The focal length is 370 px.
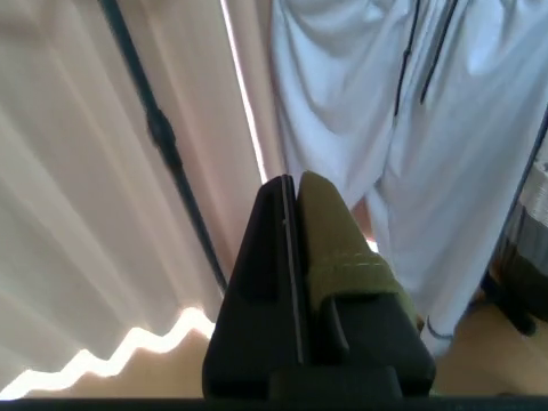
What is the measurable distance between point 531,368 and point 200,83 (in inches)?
43.77

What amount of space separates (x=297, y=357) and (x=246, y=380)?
0.011 m

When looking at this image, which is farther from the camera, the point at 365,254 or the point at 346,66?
the point at 346,66

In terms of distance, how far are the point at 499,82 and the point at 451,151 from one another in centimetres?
12.5

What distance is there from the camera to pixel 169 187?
81.7 cm

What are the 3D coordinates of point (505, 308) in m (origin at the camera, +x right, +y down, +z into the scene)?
(0.681, 0.305, 1.114)

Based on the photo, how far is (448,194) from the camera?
618mm

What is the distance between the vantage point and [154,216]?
887mm

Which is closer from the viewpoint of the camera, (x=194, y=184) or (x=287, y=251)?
(x=287, y=251)

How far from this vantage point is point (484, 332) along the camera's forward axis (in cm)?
109.2

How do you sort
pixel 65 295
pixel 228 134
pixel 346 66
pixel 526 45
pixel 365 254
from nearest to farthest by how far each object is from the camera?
pixel 365 254, pixel 526 45, pixel 346 66, pixel 228 134, pixel 65 295

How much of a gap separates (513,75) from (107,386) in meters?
1.308

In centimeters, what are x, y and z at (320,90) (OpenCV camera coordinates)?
(8.2, -20.7, 67.8)

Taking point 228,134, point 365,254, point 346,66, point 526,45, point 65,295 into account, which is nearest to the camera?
point 365,254

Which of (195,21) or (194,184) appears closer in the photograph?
(195,21)

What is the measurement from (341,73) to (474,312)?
0.885 meters

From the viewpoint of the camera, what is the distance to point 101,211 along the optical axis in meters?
0.808

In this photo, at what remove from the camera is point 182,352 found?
3.957ft

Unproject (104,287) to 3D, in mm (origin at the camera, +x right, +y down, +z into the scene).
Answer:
(-463, 222, 1010)

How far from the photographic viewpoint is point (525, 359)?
103.0 centimetres

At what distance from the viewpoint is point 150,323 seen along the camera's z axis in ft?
3.679

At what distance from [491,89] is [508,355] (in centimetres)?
89.2

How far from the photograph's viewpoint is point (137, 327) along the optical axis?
3.892 feet
